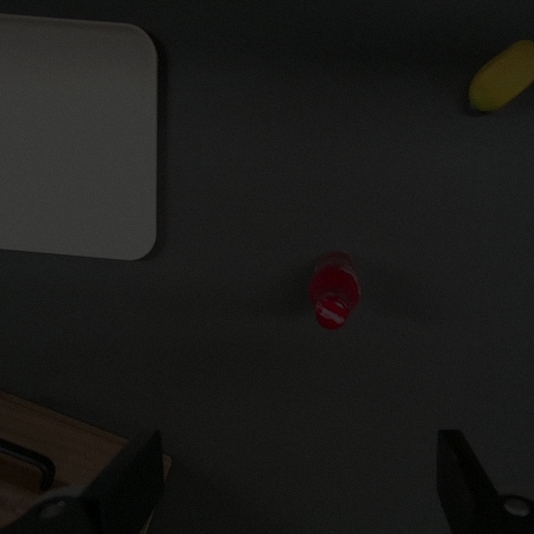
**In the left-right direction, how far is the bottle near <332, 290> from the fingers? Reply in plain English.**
About 1.6 centimeters to the right, I think.

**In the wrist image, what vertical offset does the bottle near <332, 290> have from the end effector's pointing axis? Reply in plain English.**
0.7 centimeters up in the tool frame.

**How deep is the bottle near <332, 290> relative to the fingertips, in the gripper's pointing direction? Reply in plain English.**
Close to 26.8 centimeters.

